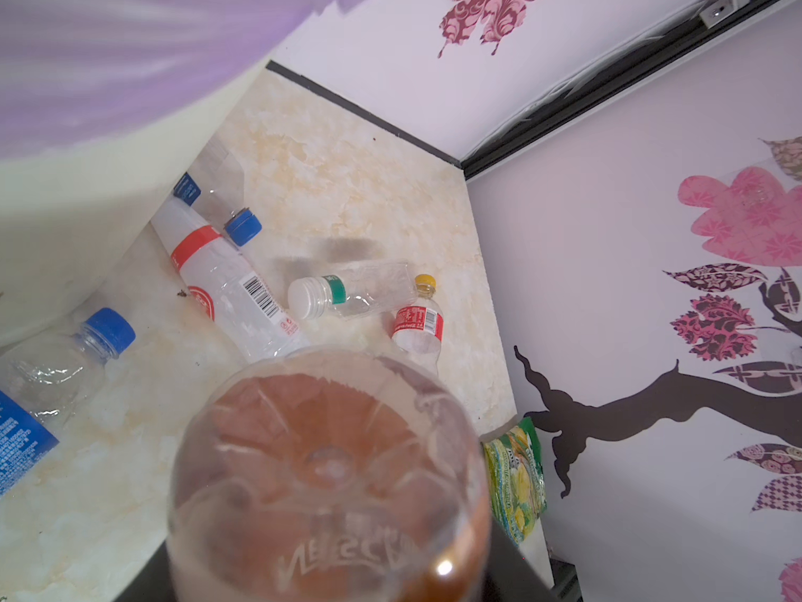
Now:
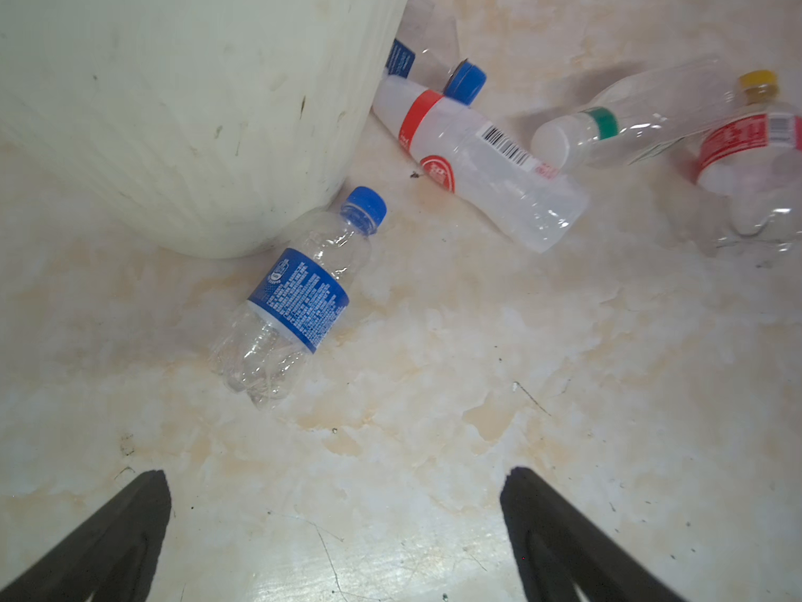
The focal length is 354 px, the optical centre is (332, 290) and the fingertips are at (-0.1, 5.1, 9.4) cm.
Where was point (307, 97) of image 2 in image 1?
[6, 291]
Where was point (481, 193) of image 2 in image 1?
[235, 330]
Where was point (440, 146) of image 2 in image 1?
[208, 279]
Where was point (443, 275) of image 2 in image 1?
[188, 400]
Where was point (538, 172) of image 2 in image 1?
[281, 327]
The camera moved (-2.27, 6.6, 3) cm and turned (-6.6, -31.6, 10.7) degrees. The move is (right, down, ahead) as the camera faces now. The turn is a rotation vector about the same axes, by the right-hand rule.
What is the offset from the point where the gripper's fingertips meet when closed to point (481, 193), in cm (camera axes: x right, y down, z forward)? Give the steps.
Same point in image 1: (235, 330)
Lens distortion: small, but non-square pixels can throw off triangulation
Depth by eye ~ 26.6 cm
Right of the camera ~ 11.1 cm
Down from the camera ~ -6.8 cm
From the fingertips = (right, down, depth) - fingertips = (11.1, -6.8, 26.6) - (-0.1, 5.1, 9.4) = (11.2, -11.9, 17.2) cm
Would closing now pinch that exact spot? no
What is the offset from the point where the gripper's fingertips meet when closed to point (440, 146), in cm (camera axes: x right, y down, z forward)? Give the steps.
Same point in image 1: (208, 279)
Lens distortion: small, but non-square pixels can throw off triangulation
Depth by eye ~ 26.9 cm
Right of the camera ~ 8.2 cm
Down from the camera ~ -10.2 cm
From the fingertips = (right, down, depth) - fingertips = (8.2, -10.2, 26.9) - (-0.1, 5.1, 9.4) = (8.3, -15.3, 17.5) cm
Would closing now pinch that exact spot? no
